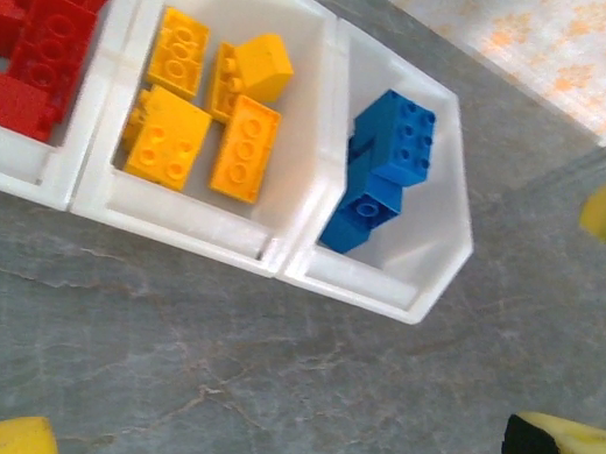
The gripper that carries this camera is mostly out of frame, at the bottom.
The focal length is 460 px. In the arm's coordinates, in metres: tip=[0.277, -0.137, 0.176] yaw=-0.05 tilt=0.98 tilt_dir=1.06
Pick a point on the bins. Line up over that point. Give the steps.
Bins: at (288, 262)
Going straight down, the gripper lands at: (95, 451)
Offset right in the picture ≈ 0.089 m
Offset up in the picture ≈ 0.105 m
Picture right, in the arm's axes = (cos(yaw), sin(yaw)) = (cos(-0.05), sin(-0.05)) = (0.999, -0.050)
Picture up, in the arm's axes = (-sin(yaw), cos(yaw)) = (0.050, 0.999)
Move = offset right × picture right + offset up × picture up = 0.089 × (0.999, -0.050) + 0.105 × (0.050, 0.999) = (0.094, 0.100) m
Goal = tip + move = (0.277, -0.137) + (0.094, 0.100) = (0.371, -0.037) m
Length of the move = √(0.094² + 0.100²) = 0.137 m
Already lined up (within 0.02 m)? 0.137 ≥ 0.02, so no
